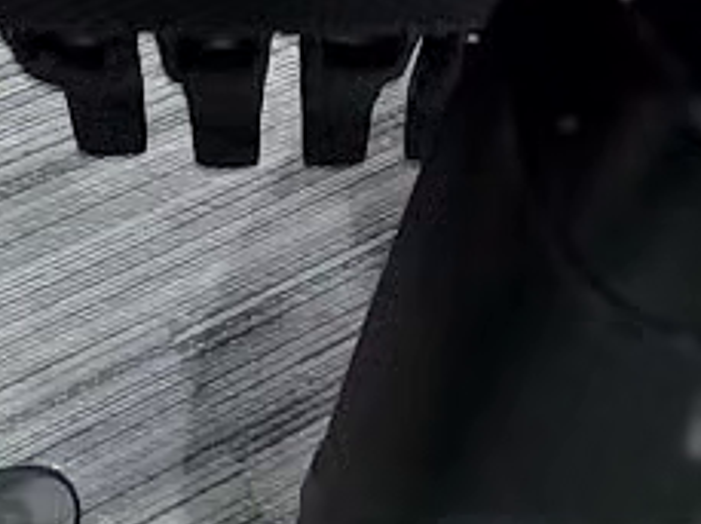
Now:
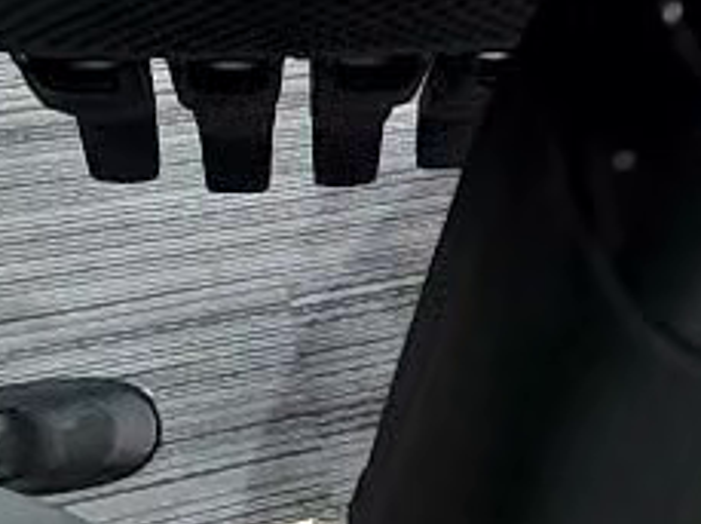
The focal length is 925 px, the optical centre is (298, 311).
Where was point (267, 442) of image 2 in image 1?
[188, 482]
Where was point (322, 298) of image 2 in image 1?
[207, 326]
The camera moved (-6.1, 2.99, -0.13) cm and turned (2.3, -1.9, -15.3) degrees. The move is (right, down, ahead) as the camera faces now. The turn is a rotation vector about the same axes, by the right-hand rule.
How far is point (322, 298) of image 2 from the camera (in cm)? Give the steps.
In image 1: (207, 326)
Lens distortion: small
With the camera's turn undone = (207, 326) rotated by (-2.3, 1.9, 15.3) degrees = (232, 342)
Disparity in x = 232 − 322 = -90 px
Pixels from centre = 232 − 298 = -66 px
Depth = (focal length × move right − pixels from centre × move ahead) ÷ disparity = (925 × (-6.1) − (-66) × (-0.13)) ÷ (-90) = (-5642.5 − 8.58) ÷ (-90) = -5651.08 ÷ (-90) = 62.8 cm
